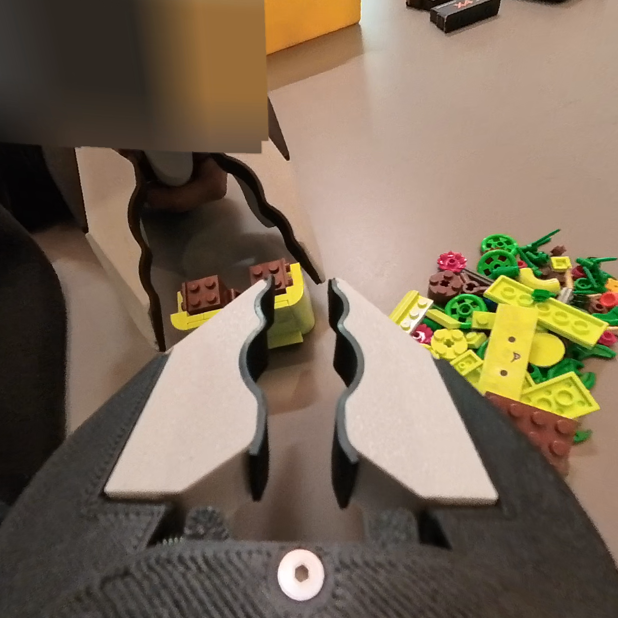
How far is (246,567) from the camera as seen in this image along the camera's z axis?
5.0 centimetres

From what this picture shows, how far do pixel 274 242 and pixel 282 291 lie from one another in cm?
8.6

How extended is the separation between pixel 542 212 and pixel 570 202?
0.058ft

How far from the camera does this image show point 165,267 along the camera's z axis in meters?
0.258

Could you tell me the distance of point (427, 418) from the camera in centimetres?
7.7

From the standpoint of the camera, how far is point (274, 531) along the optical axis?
6.03 inches

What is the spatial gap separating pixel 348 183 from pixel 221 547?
25.8 centimetres

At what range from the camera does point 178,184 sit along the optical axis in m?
0.236

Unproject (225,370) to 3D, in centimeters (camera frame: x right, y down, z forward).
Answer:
(-2.0, 1.5, 8.8)

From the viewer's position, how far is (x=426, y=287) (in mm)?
210

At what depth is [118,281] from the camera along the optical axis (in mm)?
176

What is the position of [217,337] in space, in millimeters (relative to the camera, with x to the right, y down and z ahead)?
(-24, 8, 99)

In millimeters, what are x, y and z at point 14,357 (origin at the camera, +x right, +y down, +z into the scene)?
(-160, 27, 202)

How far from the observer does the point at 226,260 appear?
250mm

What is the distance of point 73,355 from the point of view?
228 mm
